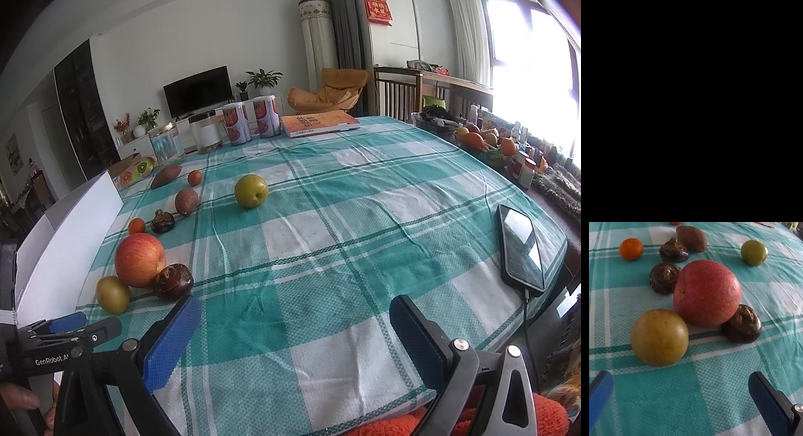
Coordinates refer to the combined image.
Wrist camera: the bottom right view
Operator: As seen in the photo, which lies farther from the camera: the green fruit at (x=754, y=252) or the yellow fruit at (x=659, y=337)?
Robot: green fruit
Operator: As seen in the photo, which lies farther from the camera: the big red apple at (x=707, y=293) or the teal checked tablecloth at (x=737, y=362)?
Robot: teal checked tablecloth
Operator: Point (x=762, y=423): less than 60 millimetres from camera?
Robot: No.
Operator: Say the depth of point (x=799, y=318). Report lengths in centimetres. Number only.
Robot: 23.9
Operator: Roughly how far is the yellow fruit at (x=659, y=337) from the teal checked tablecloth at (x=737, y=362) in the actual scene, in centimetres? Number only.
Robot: 8.8
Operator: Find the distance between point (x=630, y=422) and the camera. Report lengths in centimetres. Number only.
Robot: 11.0
